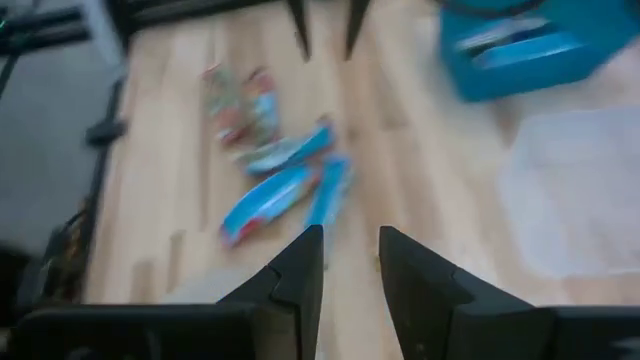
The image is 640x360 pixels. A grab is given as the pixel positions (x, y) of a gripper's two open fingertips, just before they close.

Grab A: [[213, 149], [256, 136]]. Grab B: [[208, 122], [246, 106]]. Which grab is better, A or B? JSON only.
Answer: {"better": "B", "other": "slips"}

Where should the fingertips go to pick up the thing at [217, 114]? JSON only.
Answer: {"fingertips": [[207, 119], [246, 104]]}

